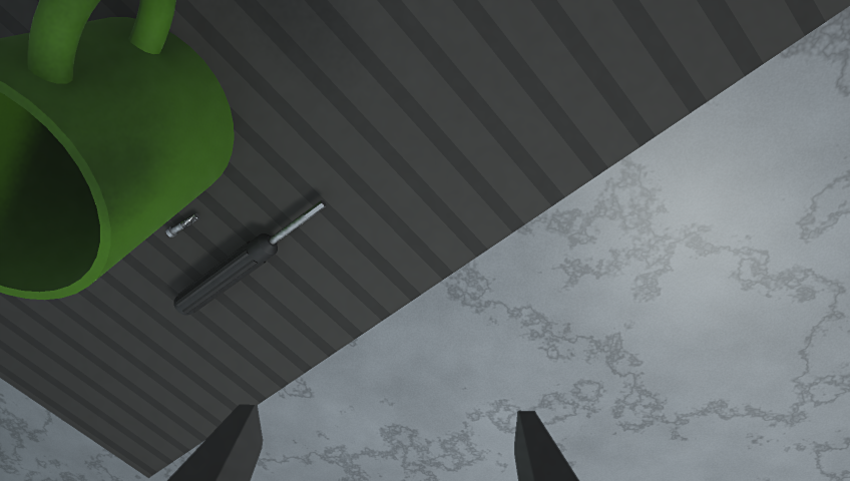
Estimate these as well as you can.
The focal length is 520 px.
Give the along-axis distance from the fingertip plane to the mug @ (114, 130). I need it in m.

0.054 m ahead.

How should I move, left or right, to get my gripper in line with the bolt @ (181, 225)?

Left!

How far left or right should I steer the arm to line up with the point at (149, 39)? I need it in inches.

3.3 in to the left or so.

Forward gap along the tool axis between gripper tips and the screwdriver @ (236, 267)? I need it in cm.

11.0 cm.

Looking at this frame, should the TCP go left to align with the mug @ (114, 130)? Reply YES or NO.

YES.

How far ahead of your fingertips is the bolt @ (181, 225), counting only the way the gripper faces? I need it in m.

Approximately 0.119 m.

